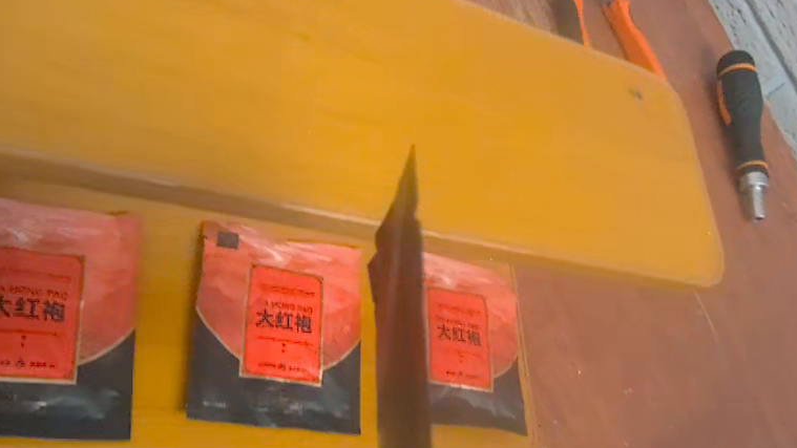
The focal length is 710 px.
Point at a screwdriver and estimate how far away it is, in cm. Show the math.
Position in the image: (739, 98)
Endpoints: (734, 50), (755, 220)
Span in pixels = √((755 - 734)² + (220 - 50)²) = 171 px
Actual span ≈ 14.7 cm
Distance from the camera = focal length × actual span / span in pixels = 710 × 14.7 / 171 = 61.0 cm
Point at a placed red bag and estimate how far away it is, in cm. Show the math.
Position in the image: (12, 334)
Endpoints: (3, 436), (17, 201)
Span in pixels = √((17 - 3)² + (436 - 201)²) = 235 px
Actual span ≈ 8.6 cm
Distance from the camera = focal length × actual span / span in pixels = 710 × 8.6 / 235 = 26.0 cm
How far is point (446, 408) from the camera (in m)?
0.349
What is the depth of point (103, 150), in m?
0.169
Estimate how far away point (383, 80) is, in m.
0.228
